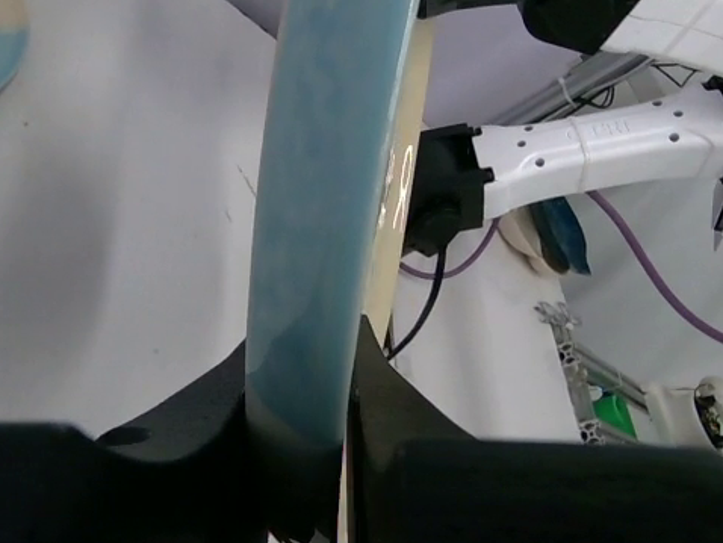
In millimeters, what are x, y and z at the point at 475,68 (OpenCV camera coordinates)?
(147, -262, 763)

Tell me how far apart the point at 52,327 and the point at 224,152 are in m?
0.223

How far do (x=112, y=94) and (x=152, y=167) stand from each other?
0.061 metres

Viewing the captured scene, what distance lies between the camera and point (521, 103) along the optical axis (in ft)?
2.661

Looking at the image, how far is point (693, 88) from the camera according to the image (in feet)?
1.521

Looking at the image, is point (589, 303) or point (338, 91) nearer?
point (338, 91)

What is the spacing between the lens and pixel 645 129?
45.5cm

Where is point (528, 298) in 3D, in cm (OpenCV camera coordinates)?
(24.6, 4.0, 88.7)

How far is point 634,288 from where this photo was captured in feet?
3.845

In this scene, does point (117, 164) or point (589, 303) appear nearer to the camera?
point (117, 164)

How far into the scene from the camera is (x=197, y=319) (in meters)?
0.388

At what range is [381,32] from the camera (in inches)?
2.48

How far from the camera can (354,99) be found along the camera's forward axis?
65 mm

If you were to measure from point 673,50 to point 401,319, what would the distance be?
332mm

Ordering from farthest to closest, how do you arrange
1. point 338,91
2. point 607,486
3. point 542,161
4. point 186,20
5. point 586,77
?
point 586,77
point 186,20
point 542,161
point 338,91
point 607,486

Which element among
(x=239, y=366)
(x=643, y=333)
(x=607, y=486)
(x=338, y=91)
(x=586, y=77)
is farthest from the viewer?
(x=643, y=333)

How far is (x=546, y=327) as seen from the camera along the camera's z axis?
89.5cm

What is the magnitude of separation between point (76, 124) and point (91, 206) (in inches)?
2.42

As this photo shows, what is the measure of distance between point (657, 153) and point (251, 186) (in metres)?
0.319

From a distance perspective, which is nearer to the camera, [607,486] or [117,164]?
[607,486]

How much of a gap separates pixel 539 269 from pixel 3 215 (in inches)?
31.13

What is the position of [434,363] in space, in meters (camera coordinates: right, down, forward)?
(0.074, 0.093, 0.609)

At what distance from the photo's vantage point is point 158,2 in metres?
0.501
